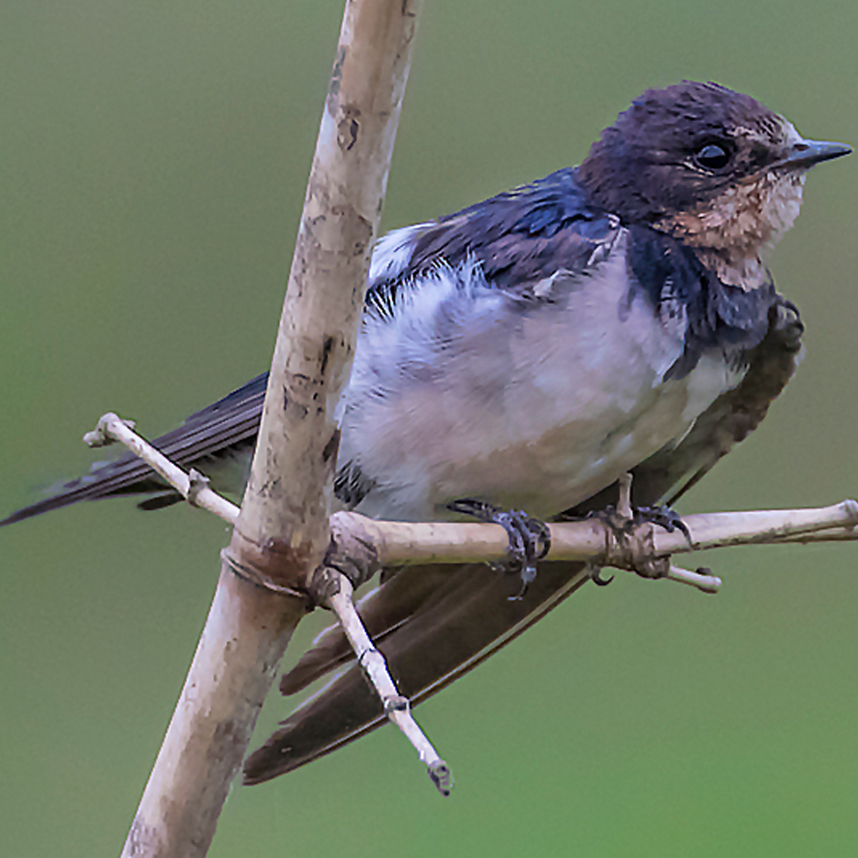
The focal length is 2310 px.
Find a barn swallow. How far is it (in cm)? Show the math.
Pixel: (531, 383)
Opposite edges: (248, 763), (790, 128)
Apparent span = sqrt((790 - 248)^2 + (763 - 128)^2) = 835 px
Physical span ≈ 11.4 cm
Distance from the camera = focal length * physical span / apparent span = 2310 * 11.4 / 835 = 31.5 cm
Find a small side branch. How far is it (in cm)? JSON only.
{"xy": [591, 535], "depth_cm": 30.6}
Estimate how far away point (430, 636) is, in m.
0.321
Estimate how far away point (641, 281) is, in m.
0.309
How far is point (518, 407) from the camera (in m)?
0.305
